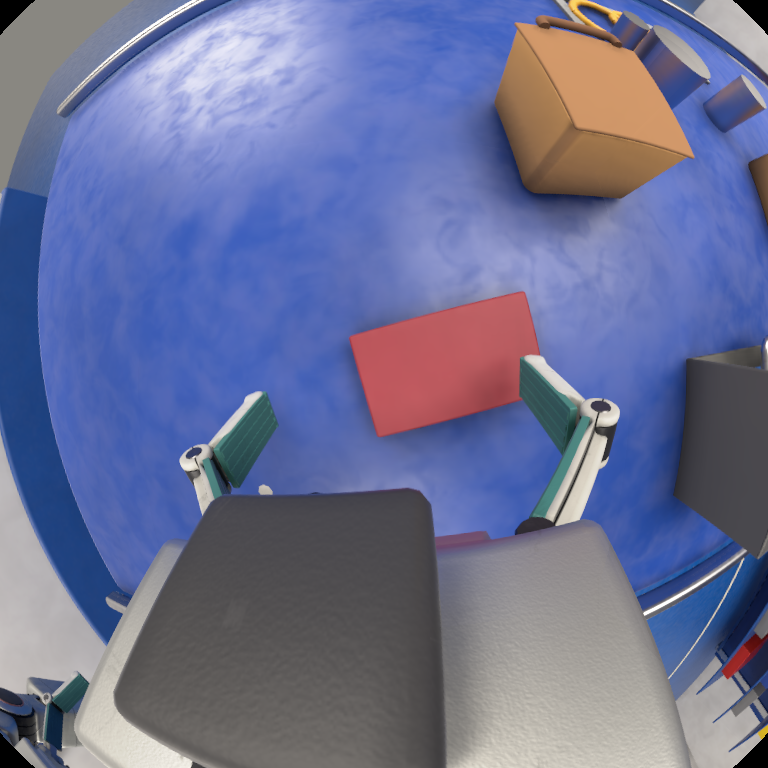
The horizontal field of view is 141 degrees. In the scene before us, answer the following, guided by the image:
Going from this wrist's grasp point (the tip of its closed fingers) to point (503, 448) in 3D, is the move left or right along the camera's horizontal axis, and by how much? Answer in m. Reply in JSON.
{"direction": "right", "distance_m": 0.084}

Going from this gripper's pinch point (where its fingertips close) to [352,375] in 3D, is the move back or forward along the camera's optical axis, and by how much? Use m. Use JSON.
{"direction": "forward", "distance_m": 0.047}

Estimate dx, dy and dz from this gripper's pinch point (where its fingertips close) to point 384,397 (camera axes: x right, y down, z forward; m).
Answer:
(-0.004, 0.004, 0.029)

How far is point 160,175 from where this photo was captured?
209 millimetres

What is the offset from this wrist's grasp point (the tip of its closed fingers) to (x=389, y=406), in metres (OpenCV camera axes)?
(-0.001, 0.010, 0.029)

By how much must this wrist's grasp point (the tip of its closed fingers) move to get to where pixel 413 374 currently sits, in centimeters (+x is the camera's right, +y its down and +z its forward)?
(1.4, -1.1, 2.5)

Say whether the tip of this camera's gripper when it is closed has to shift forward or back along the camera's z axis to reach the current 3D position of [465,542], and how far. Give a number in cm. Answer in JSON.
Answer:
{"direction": "back", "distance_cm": 11.9}

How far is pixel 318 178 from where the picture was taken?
200 mm

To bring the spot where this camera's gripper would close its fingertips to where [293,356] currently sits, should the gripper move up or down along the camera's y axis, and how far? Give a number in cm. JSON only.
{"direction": "up", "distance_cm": 2.5}

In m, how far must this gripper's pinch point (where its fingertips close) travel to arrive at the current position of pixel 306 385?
0.080

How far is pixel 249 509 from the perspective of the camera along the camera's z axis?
0.035 metres

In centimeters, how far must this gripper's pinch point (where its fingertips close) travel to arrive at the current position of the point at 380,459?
7.5

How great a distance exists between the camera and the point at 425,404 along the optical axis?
0.200 metres

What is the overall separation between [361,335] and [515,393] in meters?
0.107

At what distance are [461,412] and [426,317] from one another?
65 millimetres

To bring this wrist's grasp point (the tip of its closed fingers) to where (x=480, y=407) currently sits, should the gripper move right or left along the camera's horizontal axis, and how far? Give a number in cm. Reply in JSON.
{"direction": "right", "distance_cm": 5.8}

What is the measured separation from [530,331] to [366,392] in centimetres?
11.5

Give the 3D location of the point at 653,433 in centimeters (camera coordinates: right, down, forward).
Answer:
(23.9, 4.4, 20.2)

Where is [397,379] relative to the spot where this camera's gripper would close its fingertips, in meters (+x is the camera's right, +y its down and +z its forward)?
(0.004, -0.008, 0.026)

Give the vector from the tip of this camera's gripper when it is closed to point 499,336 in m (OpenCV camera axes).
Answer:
(0.069, -0.035, 0.016)
